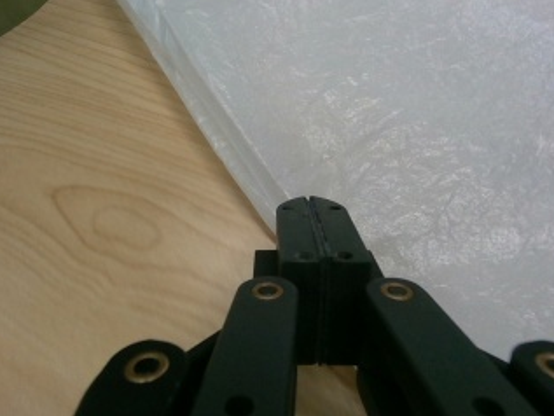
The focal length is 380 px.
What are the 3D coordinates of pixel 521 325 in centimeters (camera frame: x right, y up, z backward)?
(5.8, -2.8, -8.9)

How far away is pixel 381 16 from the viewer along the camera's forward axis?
0.167 metres

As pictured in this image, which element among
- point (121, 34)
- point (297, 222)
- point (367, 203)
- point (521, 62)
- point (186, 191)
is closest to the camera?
point (297, 222)

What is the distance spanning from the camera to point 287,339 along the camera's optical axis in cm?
5.9

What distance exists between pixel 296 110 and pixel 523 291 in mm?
89

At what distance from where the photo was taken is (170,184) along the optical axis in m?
0.131

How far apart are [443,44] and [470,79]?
0.081 ft

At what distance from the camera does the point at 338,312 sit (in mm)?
78

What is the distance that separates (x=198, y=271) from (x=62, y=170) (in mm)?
67

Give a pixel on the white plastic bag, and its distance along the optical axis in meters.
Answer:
[463,130], 0.129 meters

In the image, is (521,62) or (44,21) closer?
(521,62)

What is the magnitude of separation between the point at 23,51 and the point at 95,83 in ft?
0.154

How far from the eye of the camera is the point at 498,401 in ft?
0.158

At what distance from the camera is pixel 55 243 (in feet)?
0.396

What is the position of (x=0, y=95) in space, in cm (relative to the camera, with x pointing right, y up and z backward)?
(-11.7, 4.8, -15.9)

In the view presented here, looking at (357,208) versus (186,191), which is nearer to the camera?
(357,208)

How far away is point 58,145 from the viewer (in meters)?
0.142

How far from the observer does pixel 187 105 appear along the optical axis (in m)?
0.141
